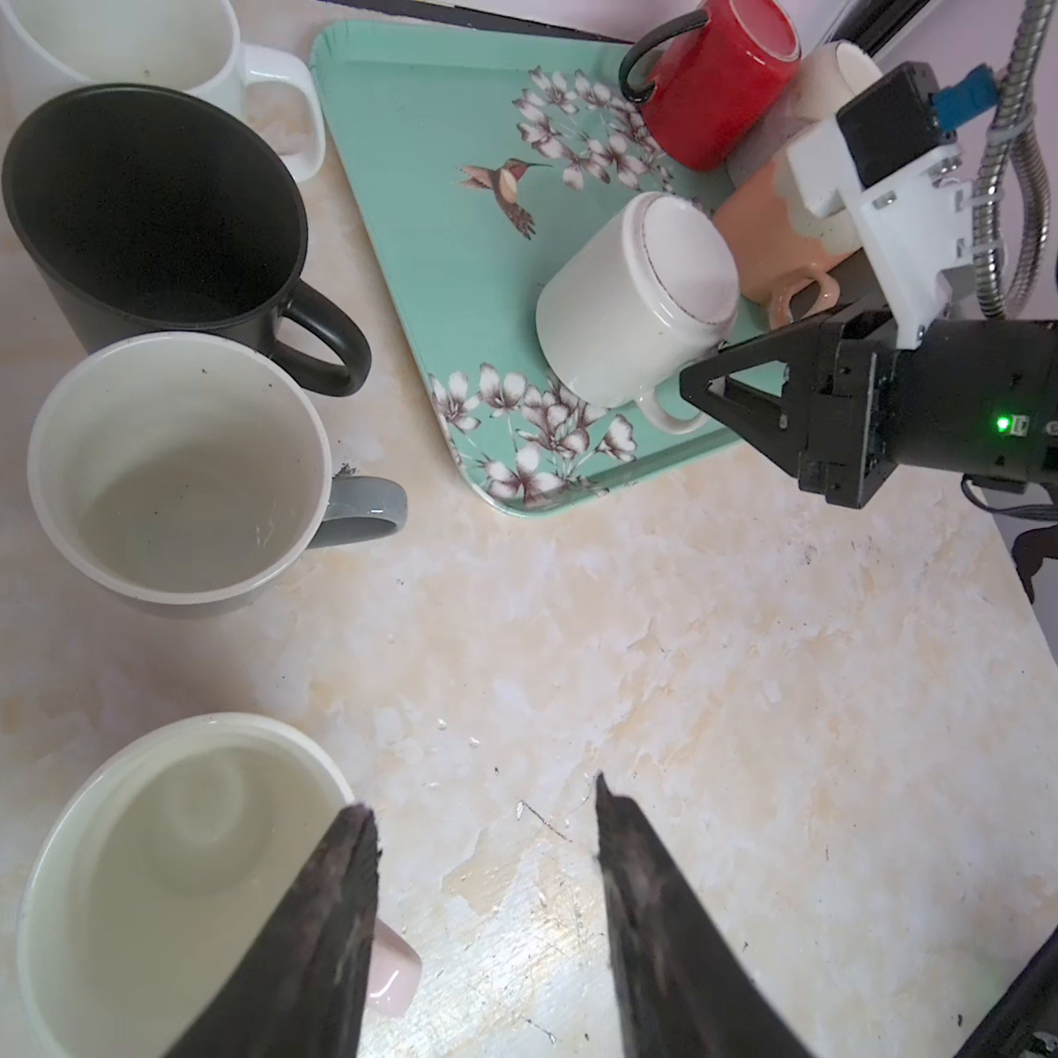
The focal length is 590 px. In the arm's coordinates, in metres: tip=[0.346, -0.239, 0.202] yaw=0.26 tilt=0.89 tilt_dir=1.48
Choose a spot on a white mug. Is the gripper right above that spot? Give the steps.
White mug: at (122, 47)
Where the gripper would land: (309, 775)
Offset right in the image ≈ -0.111 m
Offset up in the image ≈ 0.265 m
Image right, in the arm's axes = (cos(yaw), sin(yaw)) = (cos(0.26), sin(0.26)) = (0.966, 0.257)
Image up, in the arm's axes = (-sin(yaw), cos(yaw)) = (-0.257, 0.966)
Move = offset right × image right + offset up × image up = -0.111 × (0.966, 0.257) + 0.265 × (-0.257, 0.966) = (-0.175, 0.227) m
New position = tip + move = (0.346, -0.239) + (-0.175, 0.227) = (0.171, -0.012) m
Distance to move = √((-0.175)² + 0.227²) = 0.287 m
Lined up (within 0.02 m)? 0.287 ≥ 0.02, so no
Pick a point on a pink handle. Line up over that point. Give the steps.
Pink handle: at (393, 972)
Where the gripper would land: (309, 775)
Offset right in the image ≈ 0.017 m
Offset up in the image ≈ -0.047 m
Image right, in the arm's axes = (cos(yaw), sin(yaw)) = (cos(0.26), sin(0.26)) = (0.966, 0.257)
Image up, in the arm's axes = (-sin(yaw), cos(yaw)) = (-0.257, 0.966)
Move = offset right × image right + offset up × image up = 0.017 × (0.966, 0.257) + (-0.047) × (-0.257, 0.966) = (0.029, -0.041) m
New position = tip + move = (0.346, -0.239) + (0.029, -0.041) = (0.375, -0.280) m
Distance to move = √(0.029² + (-0.041)²) = 0.050 m
Already lined up (within 0.02 m)? 0.050 ≥ 0.02, so no
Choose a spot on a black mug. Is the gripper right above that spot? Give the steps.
Black mug: at (157, 201)
Where the gripper would land: (309, 775)
Offset right in the image ≈ -0.086 m
Offset up in the image ≈ 0.197 m
Image right, in the arm's axes = (cos(yaw), sin(yaw)) = (cos(0.26), sin(0.26)) = (0.966, 0.257)
Image up, in the arm's axes = (-sin(yaw), cos(yaw)) = (-0.257, 0.966)
Move = offset right × image right + offset up × image up = -0.086 × (0.966, 0.257) + 0.197 × (-0.257, 0.966) = (-0.134, 0.168) m
New position = tip + move = (0.346, -0.239) + (-0.134, 0.168) = (0.212, -0.071) m
Distance to move = √((-0.134)² + 0.168²) = 0.215 m
Lined up (within 0.02 m)? 0.215 ≥ 0.02, so no
